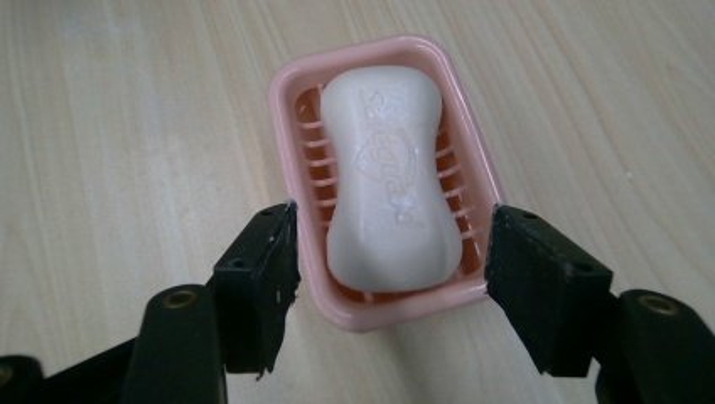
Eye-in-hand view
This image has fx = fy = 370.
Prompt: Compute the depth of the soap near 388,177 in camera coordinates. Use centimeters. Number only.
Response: 13.5

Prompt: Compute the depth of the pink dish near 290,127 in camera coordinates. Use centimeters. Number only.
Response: 15.8

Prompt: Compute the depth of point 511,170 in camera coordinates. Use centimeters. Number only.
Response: 18.6

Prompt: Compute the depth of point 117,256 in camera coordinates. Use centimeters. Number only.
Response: 17.6

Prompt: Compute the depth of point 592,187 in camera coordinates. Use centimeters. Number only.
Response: 18.3

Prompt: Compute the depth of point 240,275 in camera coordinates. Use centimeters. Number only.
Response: 6.7

